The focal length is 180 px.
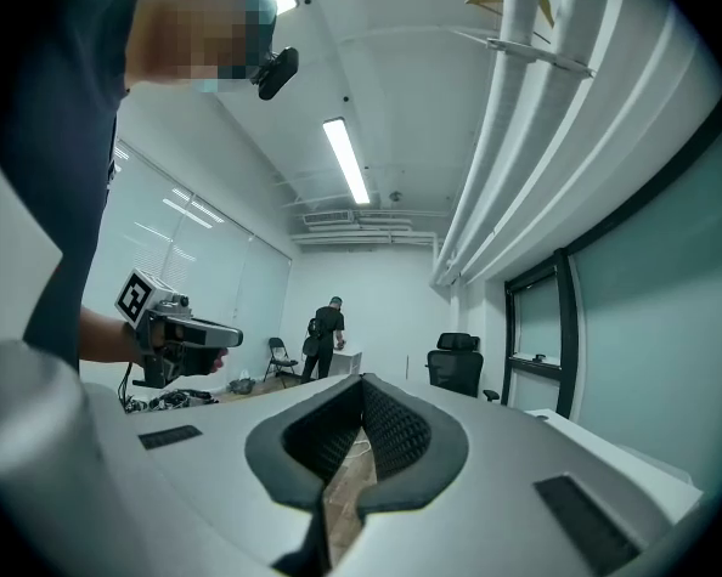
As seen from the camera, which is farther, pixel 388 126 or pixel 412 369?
pixel 412 369

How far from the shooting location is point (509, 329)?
1743 millimetres

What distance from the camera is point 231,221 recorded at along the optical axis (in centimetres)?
227.9

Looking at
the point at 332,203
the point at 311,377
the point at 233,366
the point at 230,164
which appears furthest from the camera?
the point at 332,203

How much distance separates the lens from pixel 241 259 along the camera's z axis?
2.536 m

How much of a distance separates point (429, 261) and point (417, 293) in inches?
25.87

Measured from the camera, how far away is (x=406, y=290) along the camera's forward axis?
329.4 cm

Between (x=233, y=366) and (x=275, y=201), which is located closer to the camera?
(x=233, y=366)

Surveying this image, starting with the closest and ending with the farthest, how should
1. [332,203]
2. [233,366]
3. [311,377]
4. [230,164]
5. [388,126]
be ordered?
[388,126] < [230,164] < [233,366] < [311,377] < [332,203]

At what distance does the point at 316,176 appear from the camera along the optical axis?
2.647m

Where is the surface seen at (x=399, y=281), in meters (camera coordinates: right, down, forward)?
(0.710, -0.135, 3.364)

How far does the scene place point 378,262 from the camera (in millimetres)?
3532

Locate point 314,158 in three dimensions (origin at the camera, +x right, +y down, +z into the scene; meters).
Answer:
(-0.712, -1.956, 2.379)

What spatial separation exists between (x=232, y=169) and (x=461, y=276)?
383.0cm

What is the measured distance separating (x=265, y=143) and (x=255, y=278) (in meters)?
2.145

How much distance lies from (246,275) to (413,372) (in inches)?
126.26

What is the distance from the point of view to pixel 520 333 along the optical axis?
1612 millimetres

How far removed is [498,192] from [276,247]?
338.2cm

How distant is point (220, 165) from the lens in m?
1.895

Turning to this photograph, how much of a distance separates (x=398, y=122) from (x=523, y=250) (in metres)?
1.933

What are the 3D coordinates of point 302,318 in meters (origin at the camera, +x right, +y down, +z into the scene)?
(-1.182, 0.611, 3.573)

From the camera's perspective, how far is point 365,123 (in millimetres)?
1739

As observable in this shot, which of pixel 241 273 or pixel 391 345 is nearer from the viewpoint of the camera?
pixel 241 273
